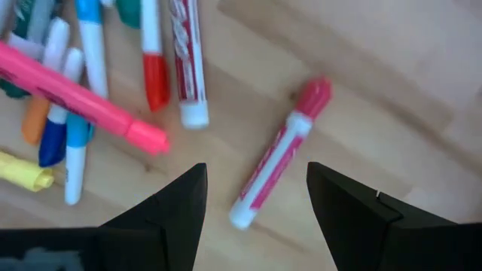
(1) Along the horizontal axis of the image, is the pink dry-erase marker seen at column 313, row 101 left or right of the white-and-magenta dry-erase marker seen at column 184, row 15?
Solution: Right.
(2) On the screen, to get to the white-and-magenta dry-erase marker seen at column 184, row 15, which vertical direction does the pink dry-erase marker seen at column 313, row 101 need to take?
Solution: Up.
